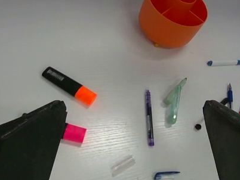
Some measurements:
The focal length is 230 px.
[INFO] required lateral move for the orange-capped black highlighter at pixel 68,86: left
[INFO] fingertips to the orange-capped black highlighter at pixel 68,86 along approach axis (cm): 17
